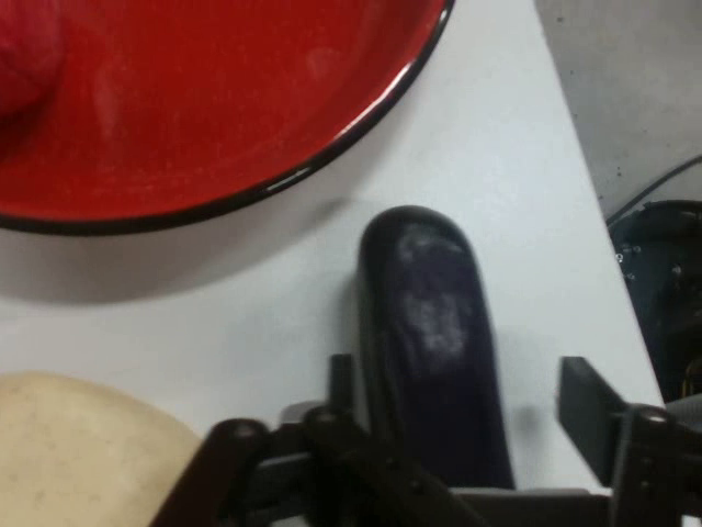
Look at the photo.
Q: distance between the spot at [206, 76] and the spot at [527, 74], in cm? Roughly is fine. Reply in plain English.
My estimate is 12 cm.

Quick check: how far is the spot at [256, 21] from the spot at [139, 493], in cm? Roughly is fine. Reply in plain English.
They're about 18 cm apart.

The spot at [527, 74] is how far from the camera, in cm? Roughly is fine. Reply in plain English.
About 26 cm from the camera.

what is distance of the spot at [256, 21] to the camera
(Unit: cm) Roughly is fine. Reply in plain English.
26 cm, roughly.

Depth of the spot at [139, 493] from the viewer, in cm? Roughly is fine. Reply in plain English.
Maybe 16 cm.

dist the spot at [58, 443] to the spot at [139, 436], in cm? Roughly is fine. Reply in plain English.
They're about 2 cm apart.

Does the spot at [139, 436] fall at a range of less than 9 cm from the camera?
no

